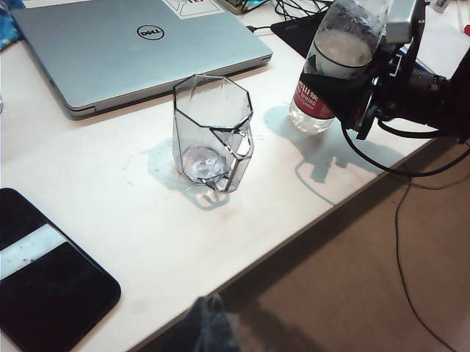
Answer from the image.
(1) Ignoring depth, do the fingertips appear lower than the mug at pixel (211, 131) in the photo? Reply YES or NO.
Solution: YES.
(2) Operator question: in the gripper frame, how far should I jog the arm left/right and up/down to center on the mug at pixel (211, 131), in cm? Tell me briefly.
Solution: Move the gripper 2.0 centimeters left and 3.1 centimeters down.
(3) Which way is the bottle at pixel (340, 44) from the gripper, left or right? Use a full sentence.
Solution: For alignment with the bottle at pixel (340, 44), the direction of travel is right.
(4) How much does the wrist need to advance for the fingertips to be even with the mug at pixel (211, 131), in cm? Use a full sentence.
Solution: Depth-wise, along the approach, the mug at pixel (211, 131) lies in front of the fingers by 22.0 centimeters.
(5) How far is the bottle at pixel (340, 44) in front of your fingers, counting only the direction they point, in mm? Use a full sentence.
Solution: Projected onto the approach axis, the distance from the fingertips to the bottle at pixel (340, 44) comes to 323 millimeters.
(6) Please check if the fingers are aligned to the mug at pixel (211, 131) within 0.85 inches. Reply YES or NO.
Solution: NO
